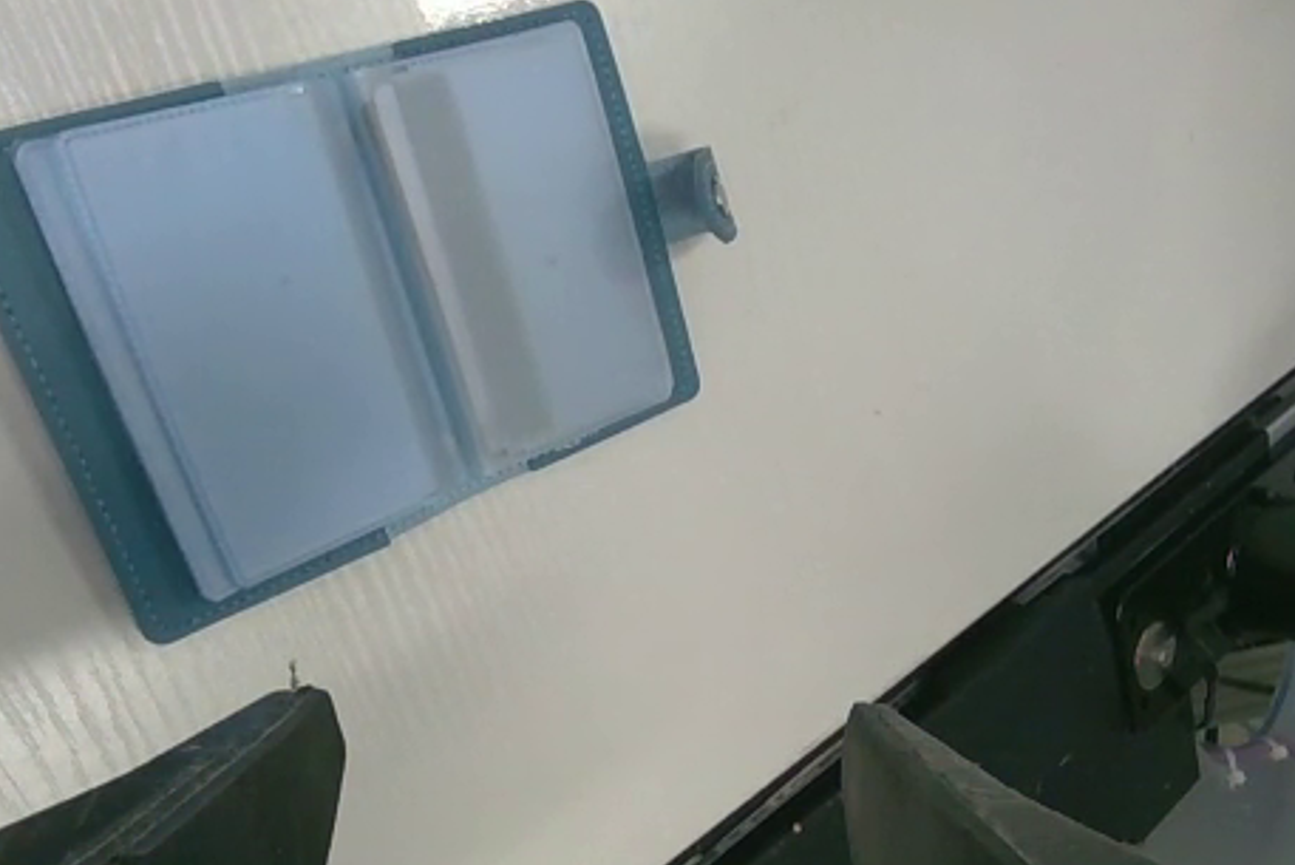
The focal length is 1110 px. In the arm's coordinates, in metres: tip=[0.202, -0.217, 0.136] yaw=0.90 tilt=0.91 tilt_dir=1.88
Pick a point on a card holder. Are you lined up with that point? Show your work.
Card holder: pixel (366, 285)
Spot straight below the gripper: (289, 588)
Offset right in the image ≈ 0.019 m
Offset up in the image ≈ 0.066 m
Image right, in the arm's axes = (cos(yaw), sin(yaw)) = (cos(0.90), sin(0.90)) = (0.622, 0.783)
Image up, in the arm's axes = (-sin(yaw), cos(yaw)) = (-0.783, 0.622)
Move = offset right × image right + offset up × image up = 0.019 × (0.622, 0.783) + 0.066 × (-0.783, 0.622) = (-0.040, 0.056) m
New position = tip + move = (0.202, -0.217) + (-0.040, 0.056) = (0.162, -0.161) m
Length of the move = √((-0.040)² + 0.056²) = 0.069 m
Lined up (within 0.02 m)? 0.069 ≥ 0.02, so no
